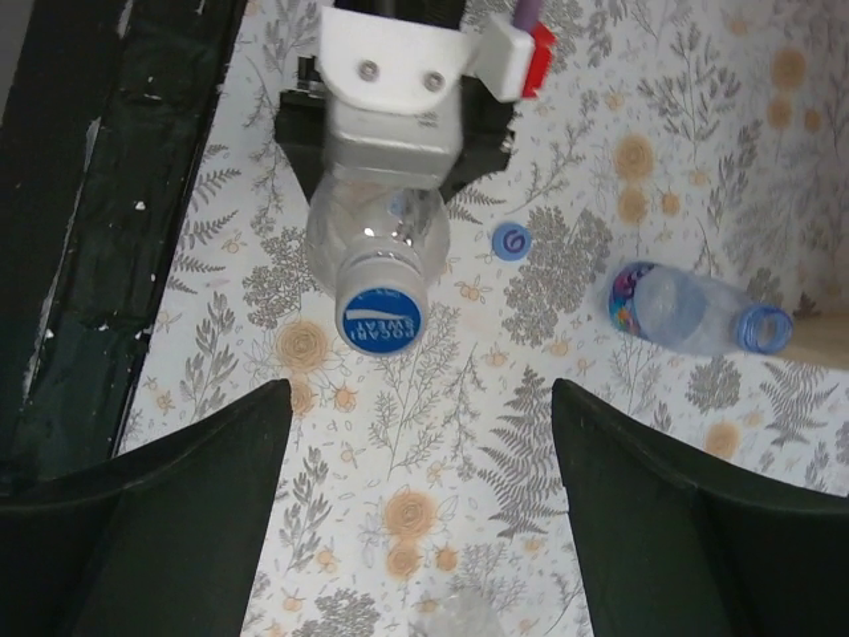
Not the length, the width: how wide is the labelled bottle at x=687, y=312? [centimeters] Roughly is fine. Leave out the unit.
5
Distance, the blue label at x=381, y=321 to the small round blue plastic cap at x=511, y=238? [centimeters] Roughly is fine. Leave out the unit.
29
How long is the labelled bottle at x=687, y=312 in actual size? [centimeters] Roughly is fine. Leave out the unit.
13
